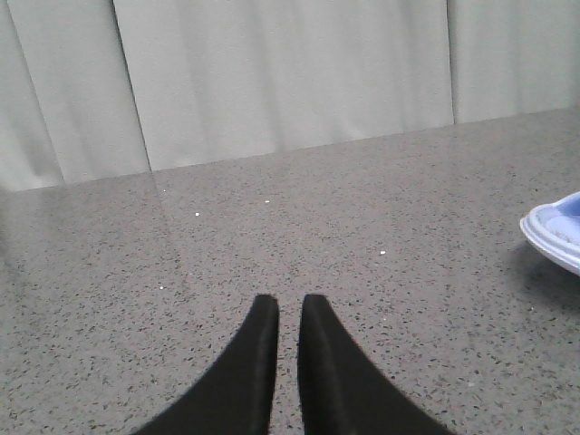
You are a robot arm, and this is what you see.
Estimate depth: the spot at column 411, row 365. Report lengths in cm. Its depth is about 22.5 centimeters.
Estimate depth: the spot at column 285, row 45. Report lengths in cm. Its depth is about 60.3 centimeters.
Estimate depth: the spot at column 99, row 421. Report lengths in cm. Its depth is about 22.1 centimeters.
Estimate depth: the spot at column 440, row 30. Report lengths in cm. Its depth is about 59.4 centimeters.
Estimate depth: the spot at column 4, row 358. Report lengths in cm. Its depth is about 27.9 centimeters.
